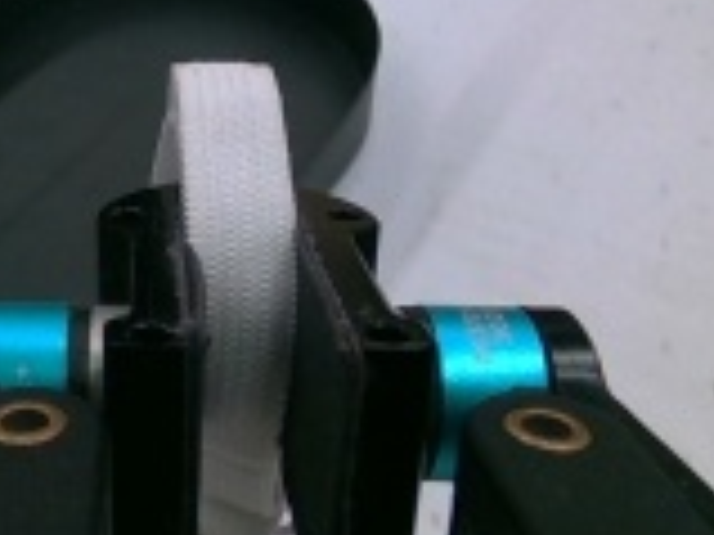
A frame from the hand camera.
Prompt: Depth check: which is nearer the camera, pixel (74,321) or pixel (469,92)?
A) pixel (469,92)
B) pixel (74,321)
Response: B) pixel (74,321)

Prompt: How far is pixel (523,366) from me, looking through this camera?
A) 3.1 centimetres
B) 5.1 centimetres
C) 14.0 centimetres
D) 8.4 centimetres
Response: D) 8.4 centimetres

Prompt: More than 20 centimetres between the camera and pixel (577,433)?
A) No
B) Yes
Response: A) No

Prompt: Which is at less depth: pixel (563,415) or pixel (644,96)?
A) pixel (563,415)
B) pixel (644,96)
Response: A) pixel (563,415)

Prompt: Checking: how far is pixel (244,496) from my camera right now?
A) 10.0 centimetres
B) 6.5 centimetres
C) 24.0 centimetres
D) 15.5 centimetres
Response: A) 10.0 centimetres

